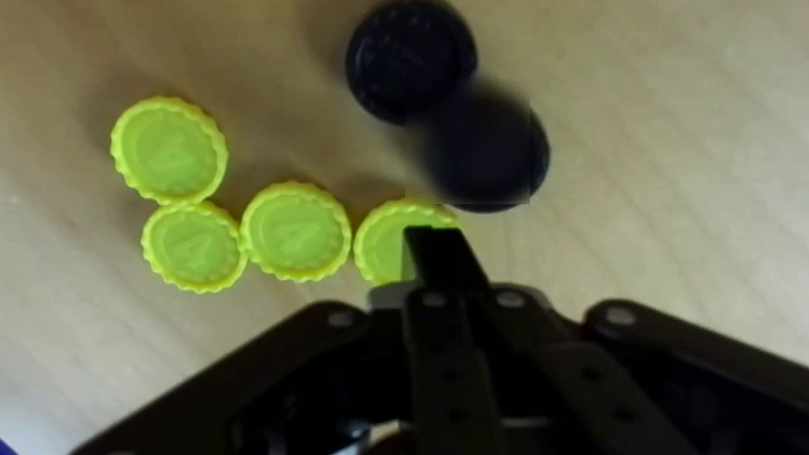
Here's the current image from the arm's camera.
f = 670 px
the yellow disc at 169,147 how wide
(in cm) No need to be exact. About 3 cm.
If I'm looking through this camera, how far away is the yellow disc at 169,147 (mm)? Around 180 mm.
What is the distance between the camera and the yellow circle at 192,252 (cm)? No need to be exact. Depth: 20 cm.
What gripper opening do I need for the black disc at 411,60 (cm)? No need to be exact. Something like 3 cm.
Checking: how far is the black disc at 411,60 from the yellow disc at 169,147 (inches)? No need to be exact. That's roughly 3 in.
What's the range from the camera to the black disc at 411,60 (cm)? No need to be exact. Somewhere near 16 cm.
